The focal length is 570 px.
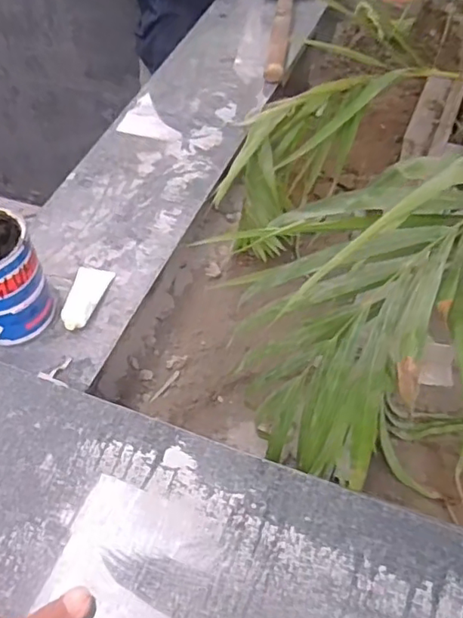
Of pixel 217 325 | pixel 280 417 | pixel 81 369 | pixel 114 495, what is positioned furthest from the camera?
pixel 217 325

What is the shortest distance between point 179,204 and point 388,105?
0.52m

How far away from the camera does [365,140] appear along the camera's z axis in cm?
107.2

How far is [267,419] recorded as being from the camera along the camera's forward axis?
0.58m

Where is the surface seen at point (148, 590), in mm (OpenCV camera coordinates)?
(-66, 227, 431)

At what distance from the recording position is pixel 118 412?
0.54m

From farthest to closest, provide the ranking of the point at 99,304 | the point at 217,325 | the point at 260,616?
the point at 217,325 → the point at 99,304 → the point at 260,616

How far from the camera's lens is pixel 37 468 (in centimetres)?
50.2

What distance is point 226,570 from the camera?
0.44 m

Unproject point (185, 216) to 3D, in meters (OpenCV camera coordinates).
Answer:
(-0.064, -0.121, 0.785)

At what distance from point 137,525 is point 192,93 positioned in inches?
28.97

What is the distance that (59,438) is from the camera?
0.52m

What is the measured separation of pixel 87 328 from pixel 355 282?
314mm

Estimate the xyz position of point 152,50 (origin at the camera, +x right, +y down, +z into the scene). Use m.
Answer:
(-0.183, -0.575, 1.368)

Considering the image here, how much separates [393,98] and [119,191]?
587 millimetres

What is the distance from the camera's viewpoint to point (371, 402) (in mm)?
471

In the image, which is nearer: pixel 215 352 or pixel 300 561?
pixel 300 561

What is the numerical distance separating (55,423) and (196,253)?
36.6 cm

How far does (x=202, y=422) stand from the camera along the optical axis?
2.274ft

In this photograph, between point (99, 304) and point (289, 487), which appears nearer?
point (289, 487)

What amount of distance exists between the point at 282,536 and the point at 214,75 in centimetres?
79.1

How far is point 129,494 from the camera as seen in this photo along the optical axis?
485 millimetres

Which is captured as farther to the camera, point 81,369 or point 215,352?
point 215,352
